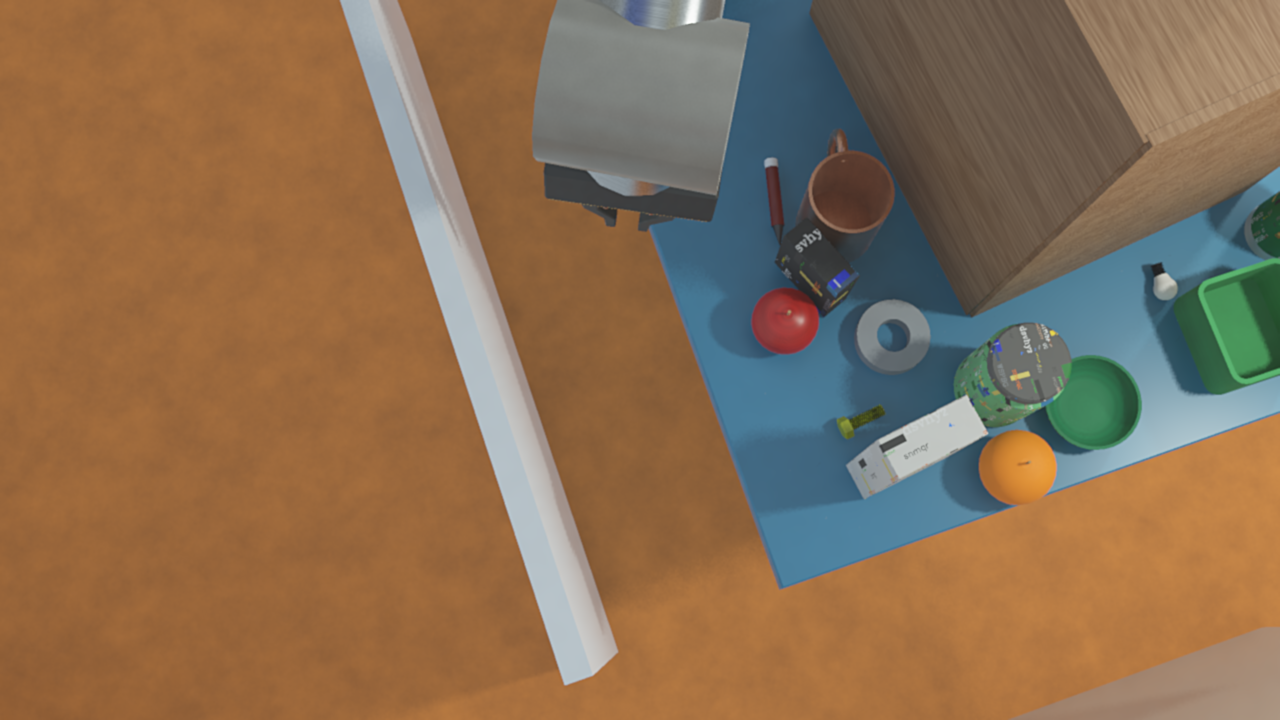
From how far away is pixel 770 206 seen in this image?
1354 mm

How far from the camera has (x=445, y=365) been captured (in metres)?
2.004

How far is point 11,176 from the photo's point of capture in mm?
2059

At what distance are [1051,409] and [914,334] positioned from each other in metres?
0.146

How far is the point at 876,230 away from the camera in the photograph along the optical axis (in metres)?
1.270

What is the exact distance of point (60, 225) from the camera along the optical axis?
2.045m

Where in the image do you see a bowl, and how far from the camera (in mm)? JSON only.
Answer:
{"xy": [1096, 404], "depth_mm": 1322}

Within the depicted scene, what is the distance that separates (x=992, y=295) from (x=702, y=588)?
815mm

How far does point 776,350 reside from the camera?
130.1 cm

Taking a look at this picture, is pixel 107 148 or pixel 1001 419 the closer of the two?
pixel 1001 419

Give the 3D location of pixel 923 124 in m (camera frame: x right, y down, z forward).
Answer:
(0.249, -0.207, 1.227)

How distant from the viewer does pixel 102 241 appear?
2.040m

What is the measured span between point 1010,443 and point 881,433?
12.2cm

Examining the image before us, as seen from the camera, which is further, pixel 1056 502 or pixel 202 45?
pixel 202 45

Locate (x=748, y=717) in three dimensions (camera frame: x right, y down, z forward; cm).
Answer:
(14.8, 48.9, 191.1)

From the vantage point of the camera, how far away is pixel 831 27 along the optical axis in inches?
53.29

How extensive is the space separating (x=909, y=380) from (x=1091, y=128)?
1.452 feet

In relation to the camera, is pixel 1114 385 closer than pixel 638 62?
No
